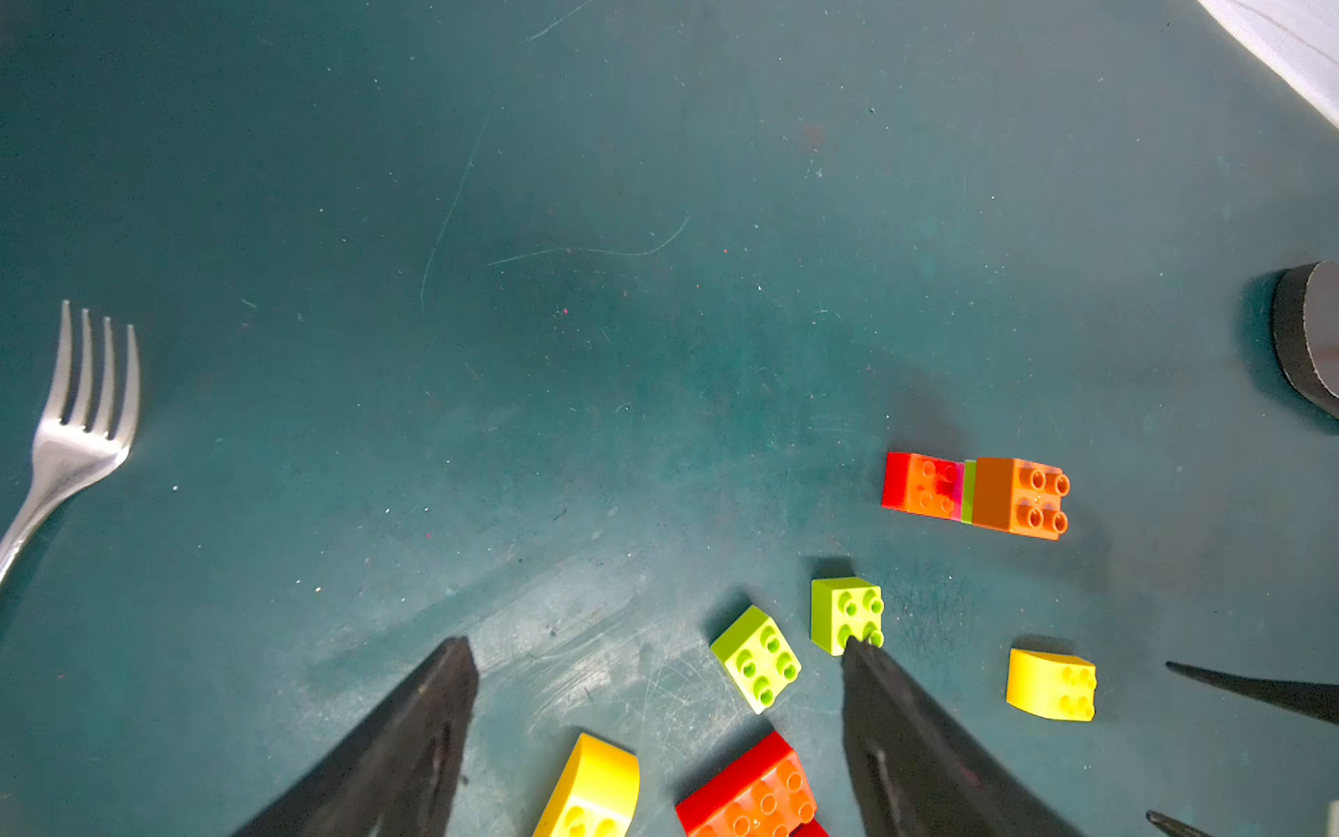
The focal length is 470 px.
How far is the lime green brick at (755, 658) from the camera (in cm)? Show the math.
Physical size ≈ 3.2 cm
Opposite edges: (730, 676), (784, 639)
Size in pixels = sqrt((784 - 730)^2 + (676 - 639)^2) = 65 px
Distance = focal length * physical size / size in pixels = 470 * 3.2 / 65 = 23.1 cm
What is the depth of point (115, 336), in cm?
17.7
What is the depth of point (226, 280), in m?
0.189
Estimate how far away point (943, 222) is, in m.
0.300
